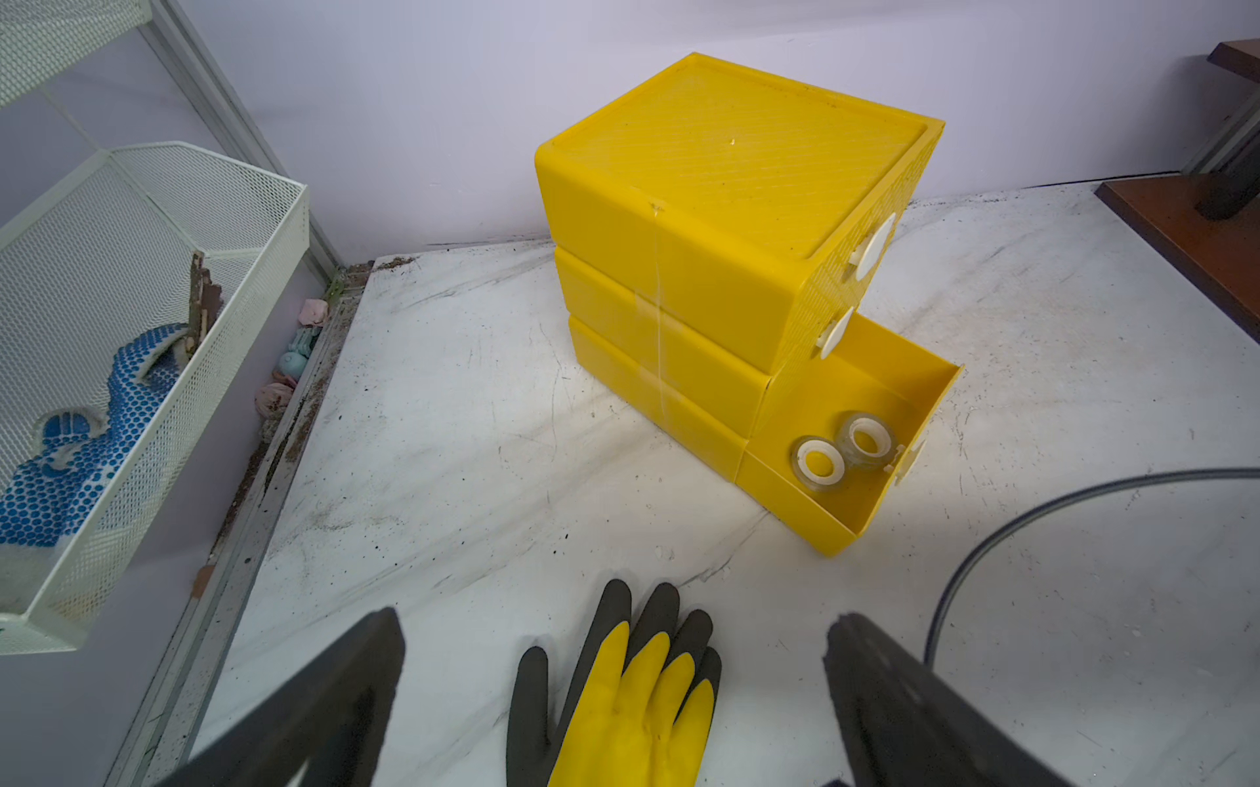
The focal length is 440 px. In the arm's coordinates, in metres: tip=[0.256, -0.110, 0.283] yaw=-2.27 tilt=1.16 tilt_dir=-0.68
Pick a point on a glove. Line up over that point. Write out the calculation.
Glove: pixel (623, 742)
Spot straight below the gripper: (639, 732)
Error right in the picture ≈ -0.010 m
Error up in the picture ≈ -0.005 m
Picture right, in the arm's axes = (cos(yaw), sin(yaw)) = (cos(-2.27), sin(-2.27)) = (-0.644, -0.765)
Picture up, in the arm's axes = (-sin(yaw), cos(yaw)) = (0.765, -0.644)
Move = error right × picture right + error up × picture up = -0.010 × (-0.644, -0.765) + (-0.005) × (0.765, -0.644) = (0.003, 0.011) m
Goal = tip + move = (0.256, -0.110) + (0.003, 0.011) = (0.259, -0.099) m
Length of the move = √(0.003² + 0.011²) = 0.011 m
Lined up before moving (within 0.02 m)? 0.011 < 0.02, so yes
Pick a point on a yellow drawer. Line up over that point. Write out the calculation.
Yellow drawer: pixel (728, 184)
Spot straight below the gripper: (639, 732)
Error right in the picture ≈ 0.066 m
Error up in the picture ≈ 0.238 m
Picture right, in the arm's axes = (cos(yaw), sin(yaw)) = (cos(-2.27), sin(-2.27)) = (-0.644, -0.765)
Picture up, in the arm's axes = (-sin(yaw), cos(yaw)) = (0.765, -0.644)
Move = error right × picture right + error up × picture up = 0.066 × (-0.644, -0.765) + 0.238 × (0.765, -0.644) = (0.140, -0.204) m
Goal = tip + move = (0.256, -0.110) + (0.140, -0.204) = (0.396, -0.314) m
Length of the move = √(0.140² + (-0.204)²) = 0.247 m
Lined up before moving (within 0.02 m)? 0.247 ≥ 0.02, so no
